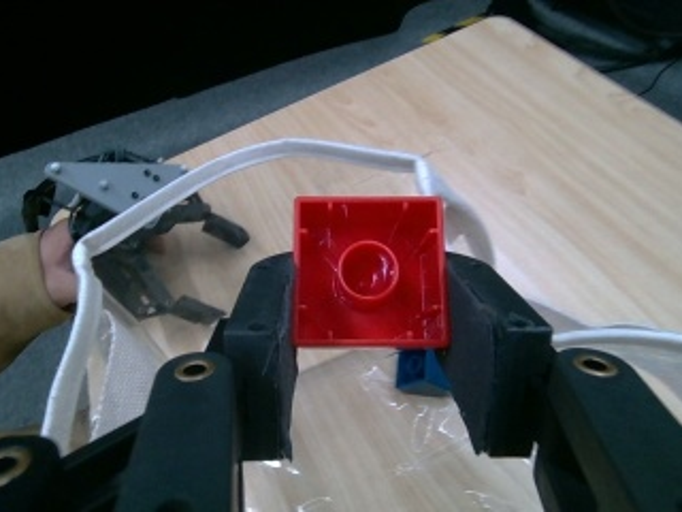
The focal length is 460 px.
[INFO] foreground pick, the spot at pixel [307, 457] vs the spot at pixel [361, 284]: spot at pixel [361, 284]
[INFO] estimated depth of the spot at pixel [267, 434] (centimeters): 7.6
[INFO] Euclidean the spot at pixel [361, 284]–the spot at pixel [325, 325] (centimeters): 1.3
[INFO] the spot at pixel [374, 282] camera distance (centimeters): 10.5
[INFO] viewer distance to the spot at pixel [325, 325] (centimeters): 10.2
